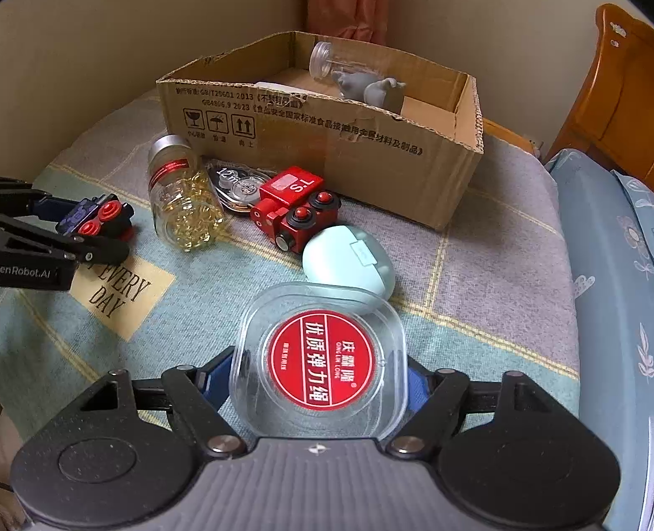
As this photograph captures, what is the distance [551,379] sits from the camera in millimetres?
163

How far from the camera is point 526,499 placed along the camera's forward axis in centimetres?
3.3

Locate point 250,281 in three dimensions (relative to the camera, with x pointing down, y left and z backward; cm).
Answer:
(1.0, 4.7, -18.5)

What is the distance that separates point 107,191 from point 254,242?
0.159m

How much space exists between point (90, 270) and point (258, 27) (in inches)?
28.18

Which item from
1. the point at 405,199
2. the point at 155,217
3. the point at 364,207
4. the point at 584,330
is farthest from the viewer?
the point at 584,330

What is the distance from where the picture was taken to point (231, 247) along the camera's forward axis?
0.199 m

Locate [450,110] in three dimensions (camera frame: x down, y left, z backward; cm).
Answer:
(-20.7, -16.5, -35.4)

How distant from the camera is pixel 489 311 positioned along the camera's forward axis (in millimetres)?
190

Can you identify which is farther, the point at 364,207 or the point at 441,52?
the point at 441,52

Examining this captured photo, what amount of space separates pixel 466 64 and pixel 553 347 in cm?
108.9

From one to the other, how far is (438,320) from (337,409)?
4.18 inches

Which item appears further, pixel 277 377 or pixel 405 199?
pixel 405 199

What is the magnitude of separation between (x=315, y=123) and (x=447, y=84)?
25.7cm

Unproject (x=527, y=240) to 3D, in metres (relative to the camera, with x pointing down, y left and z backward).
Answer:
(-0.025, -0.180, -0.238)

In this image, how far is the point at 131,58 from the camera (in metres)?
0.336

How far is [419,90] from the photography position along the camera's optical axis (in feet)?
1.147

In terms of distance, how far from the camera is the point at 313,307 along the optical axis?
12.3 centimetres

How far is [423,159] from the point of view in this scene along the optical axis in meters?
0.181

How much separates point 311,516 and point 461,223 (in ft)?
0.791

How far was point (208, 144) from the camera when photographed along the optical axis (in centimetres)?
23.1

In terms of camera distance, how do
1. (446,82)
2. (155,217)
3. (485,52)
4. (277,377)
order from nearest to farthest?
(277,377) < (155,217) < (446,82) < (485,52)

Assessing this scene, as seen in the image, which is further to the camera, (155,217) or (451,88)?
(451,88)
